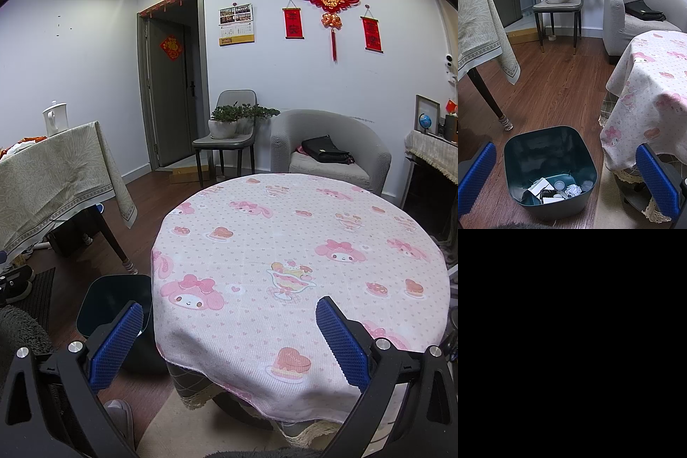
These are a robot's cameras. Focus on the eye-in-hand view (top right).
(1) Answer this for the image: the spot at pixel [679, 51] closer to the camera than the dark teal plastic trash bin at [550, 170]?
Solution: yep
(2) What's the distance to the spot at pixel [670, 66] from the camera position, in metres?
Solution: 0.309
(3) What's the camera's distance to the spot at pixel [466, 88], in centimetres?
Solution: 115.0
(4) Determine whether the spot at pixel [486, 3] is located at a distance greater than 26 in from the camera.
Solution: nope
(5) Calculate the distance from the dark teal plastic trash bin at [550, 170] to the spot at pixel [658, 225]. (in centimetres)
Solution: 48.9
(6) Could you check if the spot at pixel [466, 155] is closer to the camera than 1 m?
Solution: yep
